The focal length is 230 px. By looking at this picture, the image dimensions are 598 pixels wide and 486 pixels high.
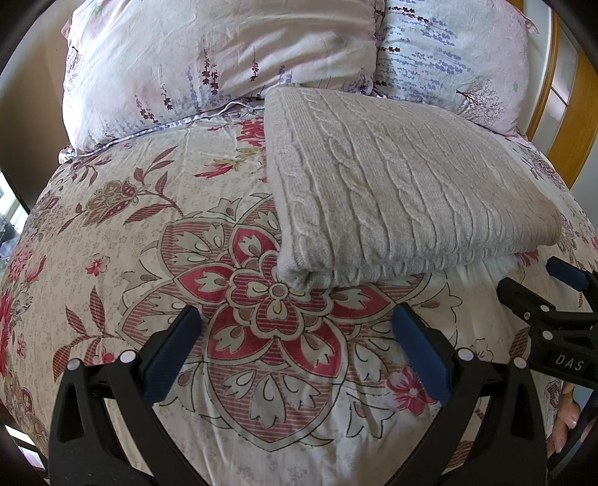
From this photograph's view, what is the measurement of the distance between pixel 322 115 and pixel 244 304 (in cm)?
12.8

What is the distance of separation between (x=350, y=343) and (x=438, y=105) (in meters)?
0.41

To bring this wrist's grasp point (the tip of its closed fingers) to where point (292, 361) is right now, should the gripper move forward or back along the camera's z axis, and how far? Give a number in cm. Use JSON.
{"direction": "back", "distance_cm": 3.3}

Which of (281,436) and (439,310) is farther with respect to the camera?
(439,310)

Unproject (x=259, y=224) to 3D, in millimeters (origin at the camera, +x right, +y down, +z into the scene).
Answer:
(-25, -13, 146)

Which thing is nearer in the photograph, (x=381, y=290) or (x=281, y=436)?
(x=281, y=436)

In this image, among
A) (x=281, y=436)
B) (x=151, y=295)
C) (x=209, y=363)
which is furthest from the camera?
(x=151, y=295)

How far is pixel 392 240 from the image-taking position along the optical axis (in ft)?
0.32

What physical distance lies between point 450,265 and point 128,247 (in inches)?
8.78

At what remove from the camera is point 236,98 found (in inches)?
9.98

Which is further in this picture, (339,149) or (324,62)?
(324,62)

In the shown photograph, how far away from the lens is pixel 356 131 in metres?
0.13

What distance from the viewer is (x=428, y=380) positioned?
0.219 feet

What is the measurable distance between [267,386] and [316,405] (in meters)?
0.02

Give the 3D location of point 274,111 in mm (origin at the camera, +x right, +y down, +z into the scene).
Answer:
(-18, -102, 154)

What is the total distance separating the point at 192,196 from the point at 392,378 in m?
0.18

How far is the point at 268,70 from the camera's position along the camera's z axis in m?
0.22

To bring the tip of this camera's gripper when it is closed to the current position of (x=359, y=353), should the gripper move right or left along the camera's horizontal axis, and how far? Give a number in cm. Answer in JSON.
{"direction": "right", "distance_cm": 3.0}

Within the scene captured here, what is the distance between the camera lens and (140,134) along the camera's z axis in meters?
0.26

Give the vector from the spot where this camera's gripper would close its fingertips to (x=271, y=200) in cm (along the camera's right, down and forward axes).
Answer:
(-1.8, -6.6, 2.9)

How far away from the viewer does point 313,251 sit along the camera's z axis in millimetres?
95

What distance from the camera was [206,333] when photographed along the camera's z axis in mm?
105

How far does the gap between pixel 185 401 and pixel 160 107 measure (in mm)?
317

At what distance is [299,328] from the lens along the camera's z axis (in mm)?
107

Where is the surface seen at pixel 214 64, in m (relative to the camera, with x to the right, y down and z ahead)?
(-0.099, -0.213, 0.196)

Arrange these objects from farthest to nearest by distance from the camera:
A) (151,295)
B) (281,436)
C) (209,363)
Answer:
1. (151,295)
2. (209,363)
3. (281,436)

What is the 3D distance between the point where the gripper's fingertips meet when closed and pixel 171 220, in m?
0.11
